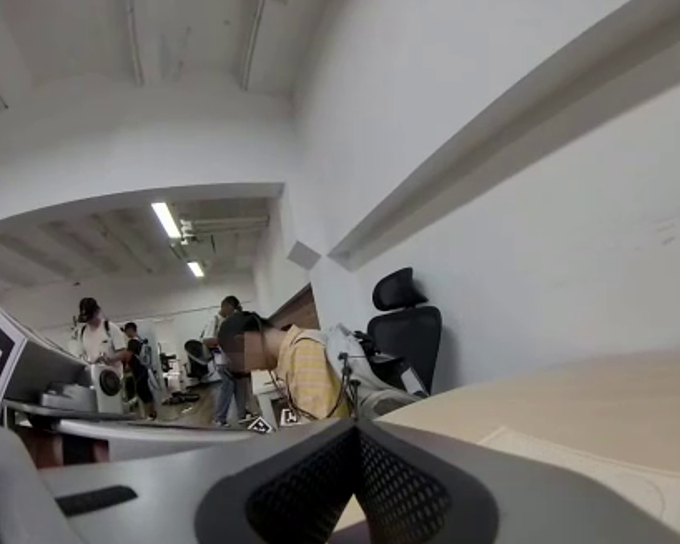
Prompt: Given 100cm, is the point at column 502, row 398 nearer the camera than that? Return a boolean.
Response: true

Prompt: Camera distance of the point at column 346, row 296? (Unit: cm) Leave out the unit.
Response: 173

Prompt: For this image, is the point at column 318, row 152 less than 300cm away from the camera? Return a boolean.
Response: true

